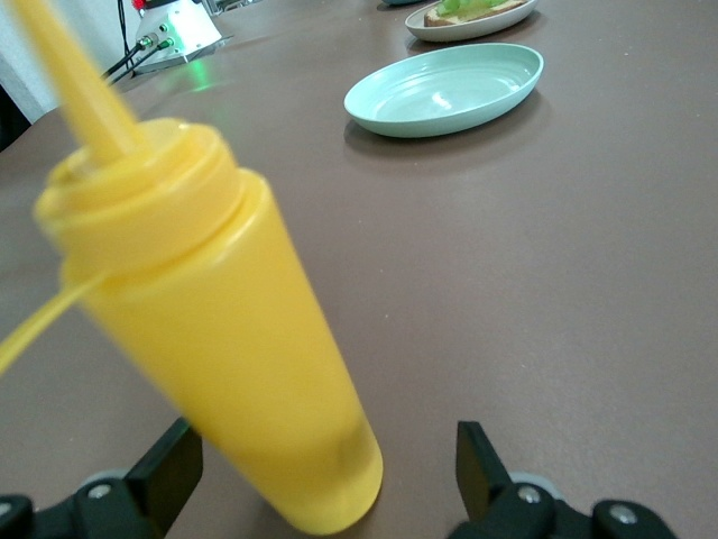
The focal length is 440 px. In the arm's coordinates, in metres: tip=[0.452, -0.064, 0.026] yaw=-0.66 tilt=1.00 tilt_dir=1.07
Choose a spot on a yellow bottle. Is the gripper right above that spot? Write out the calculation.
Yellow bottle: at (224, 337)
Spot straight below the gripper: (333, 429)
Offset right in the picture ≈ 0.004 m
Offset up in the picture ≈ -0.026 m, after correcting for the viewing angle (in raw pixels, the point is above the landing spot)
Picture right, in the arm's axes = (cos(yaw), sin(yaw)) = (cos(-0.66), sin(-0.66)) = (0.790, -0.613)
Picture up, in the arm's axes = (-sin(yaw), cos(yaw)) = (0.613, 0.790)
Move = offset right × picture right + offset up × picture up = 0.004 × (0.790, -0.613) + (-0.026) × (0.613, 0.790) = (-0.013, -0.023) m
Goal = tip + move = (0.452, -0.064) + (-0.013, -0.023) = (0.439, -0.087) m
Length of the move = √((-0.013)² + (-0.023)²) = 0.026 m
Lined up (within 0.02 m)? 0.026 ≥ 0.02, so no
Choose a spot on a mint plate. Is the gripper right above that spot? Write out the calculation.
Mint plate: at (449, 90)
Spot straight below the gripper: (333, 429)
Offset right in the picture ≈ 0.108 m
Offset up in the picture ≈ 0.391 m
Picture right, in the arm's axes = (cos(yaw), sin(yaw)) = (cos(-0.66), sin(-0.66)) = (0.790, -0.613)
Picture up, in the arm's axes = (-sin(yaw), cos(yaw)) = (0.613, 0.790)
Move = offset right × picture right + offset up × picture up = 0.108 × (0.790, -0.613) + 0.391 × (0.613, 0.790) = (0.325, 0.243) m
Goal = tip + move = (0.452, -0.064) + (0.325, 0.243) = (0.777, 0.179) m
Length of the move = √(0.325² + 0.243²) = 0.406 m
Lined up (within 0.02 m)? 0.406 ≥ 0.02, so no
